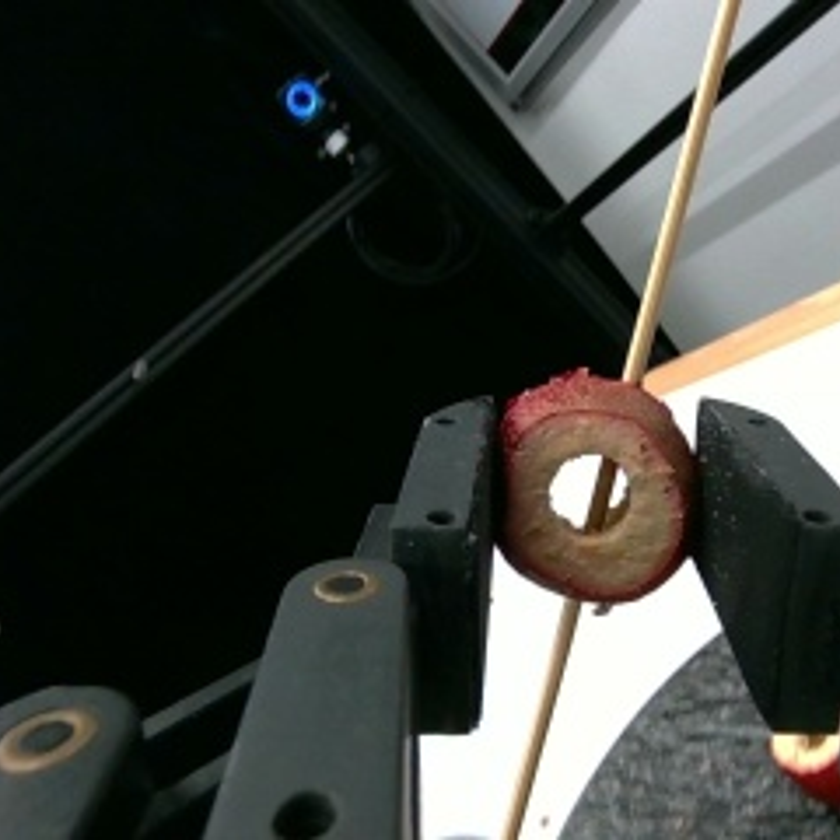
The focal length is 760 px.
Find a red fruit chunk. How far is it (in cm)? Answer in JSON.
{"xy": [589, 414], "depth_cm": 10.7}
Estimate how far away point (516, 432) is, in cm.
11.0
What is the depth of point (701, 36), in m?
1.42
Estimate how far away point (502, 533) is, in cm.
10.8
